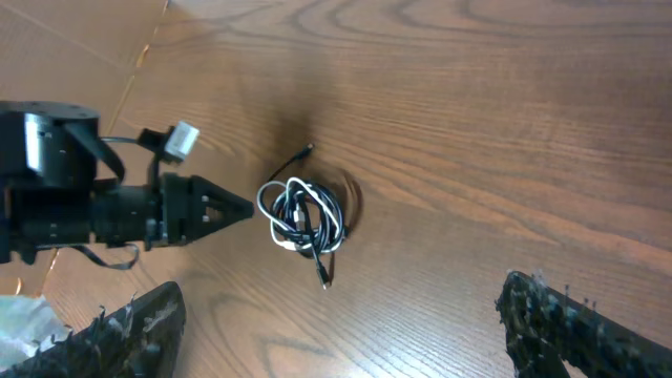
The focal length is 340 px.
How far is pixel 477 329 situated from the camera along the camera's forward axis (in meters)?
0.299

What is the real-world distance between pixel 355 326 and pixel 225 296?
8.33 inches

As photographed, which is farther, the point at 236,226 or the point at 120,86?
the point at 120,86

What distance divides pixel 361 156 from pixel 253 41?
351 mm

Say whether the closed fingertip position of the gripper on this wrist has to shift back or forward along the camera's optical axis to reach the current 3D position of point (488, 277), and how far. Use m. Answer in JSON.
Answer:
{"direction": "forward", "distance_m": 0.210}

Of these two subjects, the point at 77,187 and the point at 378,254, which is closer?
the point at 77,187

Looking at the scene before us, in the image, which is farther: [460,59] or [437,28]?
[437,28]

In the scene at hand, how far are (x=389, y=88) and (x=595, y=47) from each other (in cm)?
20.5

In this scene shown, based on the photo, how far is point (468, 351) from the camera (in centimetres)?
29.7

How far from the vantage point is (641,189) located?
0.263 m

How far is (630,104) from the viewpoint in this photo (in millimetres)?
282

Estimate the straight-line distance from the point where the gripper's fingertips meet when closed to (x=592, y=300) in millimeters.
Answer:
266

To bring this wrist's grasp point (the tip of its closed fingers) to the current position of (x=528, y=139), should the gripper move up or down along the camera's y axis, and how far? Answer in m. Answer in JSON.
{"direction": "up", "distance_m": 0.080}

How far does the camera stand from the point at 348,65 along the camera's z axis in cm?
47.0

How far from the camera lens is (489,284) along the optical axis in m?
0.303

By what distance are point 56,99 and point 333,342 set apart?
2.771 ft

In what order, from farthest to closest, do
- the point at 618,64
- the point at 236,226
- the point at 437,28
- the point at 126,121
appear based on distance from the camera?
the point at 126,121 > the point at 236,226 > the point at 437,28 > the point at 618,64

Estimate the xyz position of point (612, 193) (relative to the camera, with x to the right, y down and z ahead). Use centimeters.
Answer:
(22.6, 0.5, 27.2)

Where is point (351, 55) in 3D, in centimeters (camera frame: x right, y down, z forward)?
(2.5, -18.3, 47.1)

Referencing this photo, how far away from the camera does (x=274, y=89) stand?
0.543 meters

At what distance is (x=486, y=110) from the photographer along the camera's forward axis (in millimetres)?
347

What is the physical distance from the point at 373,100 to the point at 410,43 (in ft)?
0.272

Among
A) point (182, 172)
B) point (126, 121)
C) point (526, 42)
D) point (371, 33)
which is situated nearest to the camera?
point (526, 42)

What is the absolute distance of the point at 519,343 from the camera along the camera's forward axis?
0.089 m

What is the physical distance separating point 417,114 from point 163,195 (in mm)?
282

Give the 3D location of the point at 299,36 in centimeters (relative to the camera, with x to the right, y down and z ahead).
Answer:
(-5.3, -24.3, 54.5)

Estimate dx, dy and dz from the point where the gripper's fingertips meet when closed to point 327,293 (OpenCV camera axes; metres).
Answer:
(-0.006, 0.087, 0.296)
